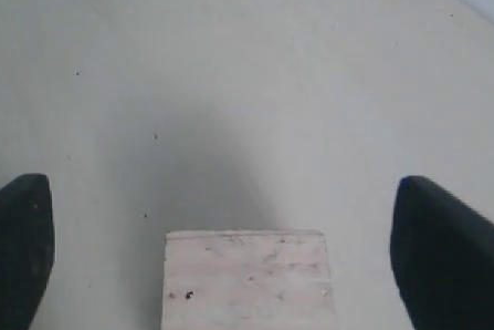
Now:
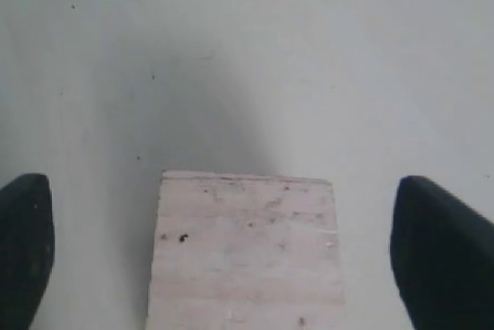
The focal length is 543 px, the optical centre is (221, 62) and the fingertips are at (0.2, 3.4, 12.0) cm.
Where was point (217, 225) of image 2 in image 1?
[219, 281]
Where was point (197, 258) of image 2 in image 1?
[203, 314]
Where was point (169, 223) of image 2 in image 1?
[175, 282]
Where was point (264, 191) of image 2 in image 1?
[262, 245]
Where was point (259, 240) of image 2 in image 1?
[259, 293]
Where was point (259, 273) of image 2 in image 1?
[261, 324]
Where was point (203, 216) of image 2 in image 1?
[207, 273]
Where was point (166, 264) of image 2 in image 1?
[174, 321]
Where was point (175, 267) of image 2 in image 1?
[183, 324]
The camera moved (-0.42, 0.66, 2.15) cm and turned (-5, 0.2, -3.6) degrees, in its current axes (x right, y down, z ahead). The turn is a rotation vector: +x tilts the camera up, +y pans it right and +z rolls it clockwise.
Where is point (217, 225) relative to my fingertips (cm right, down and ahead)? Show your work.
Same point in image 1: (219, 281)
Lens distortion: small, but the parallax is too slight for a reliable depth
Estimated depth: about 18.1 cm
Right of the camera = (x - centre x) * depth / focal length = (217 - 221) * 18.1 / 543 = -0.1 cm
Down from the camera = (y - centre y) * depth / focal length = (225 - 62) * 18.1 / 543 = 5.4 cm
Offset = (right, down, depth) - fingertips = (-0.1, 5.4, 18.1) - (0.2, 3.4, 12.0) = (-0.3, 2.0, 6.1) cm
Between the fingers? no
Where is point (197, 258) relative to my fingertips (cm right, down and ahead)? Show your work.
Same point in image 1: (203, 314)
Lens distortion: small, but the parallax is too slight for a reliable depth
Estimated depth: about 17.5 cm
Right of the camera = (x - centre x) * depth / focal length = (197 - 221) * 17.5 / 543 = -0.8 cm
Down from the camera = (y - centre y) * depth / focal length = (258 - 62) * 17.5 / 543 = 6.3 cm
Offset = (right, down, depth) - fingertips = (-0.8, 6.3, 17.5) - (0.2, 3.4, 12.0) = (-1.0, 2.9, 5.5) cm
Between the fingers? no
